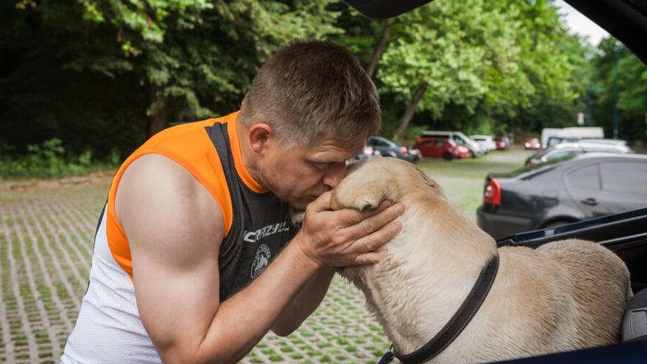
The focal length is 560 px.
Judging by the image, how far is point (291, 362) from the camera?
17.4 ft

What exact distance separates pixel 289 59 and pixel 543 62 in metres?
29.4

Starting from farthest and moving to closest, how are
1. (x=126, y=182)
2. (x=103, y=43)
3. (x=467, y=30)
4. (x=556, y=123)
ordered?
1. (x=556, y=123)
2. (x=467, y=30)
3. (x=103, y=43)
4. (x=126, y=182)

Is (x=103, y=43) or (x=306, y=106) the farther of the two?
(x=103, y=43)

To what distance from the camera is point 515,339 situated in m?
1.59

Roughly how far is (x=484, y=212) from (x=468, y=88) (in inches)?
767

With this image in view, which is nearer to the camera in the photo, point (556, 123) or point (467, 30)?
point (467, 30)

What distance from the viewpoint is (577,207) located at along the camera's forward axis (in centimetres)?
820

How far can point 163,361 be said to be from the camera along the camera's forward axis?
1718 millimetres

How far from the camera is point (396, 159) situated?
201 cm

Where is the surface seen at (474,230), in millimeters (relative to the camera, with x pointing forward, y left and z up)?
(1832, -496, -159)

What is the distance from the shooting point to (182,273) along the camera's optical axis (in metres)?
1.68

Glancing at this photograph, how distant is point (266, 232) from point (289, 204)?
0.49 feet

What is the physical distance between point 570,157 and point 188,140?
8.29m

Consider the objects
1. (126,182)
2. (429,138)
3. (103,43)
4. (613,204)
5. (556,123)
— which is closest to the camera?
(126,182)

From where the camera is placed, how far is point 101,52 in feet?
62.6

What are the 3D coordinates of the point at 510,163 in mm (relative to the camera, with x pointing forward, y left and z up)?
(36782, -12413, 1224)

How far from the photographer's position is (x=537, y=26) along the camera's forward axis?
917 inches

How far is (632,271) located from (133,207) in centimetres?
207

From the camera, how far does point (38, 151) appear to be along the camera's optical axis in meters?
20.1

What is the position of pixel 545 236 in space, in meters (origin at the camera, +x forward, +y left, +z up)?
(2.72, -1.09, -0.27)

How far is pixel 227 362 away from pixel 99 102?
2323 centimetres
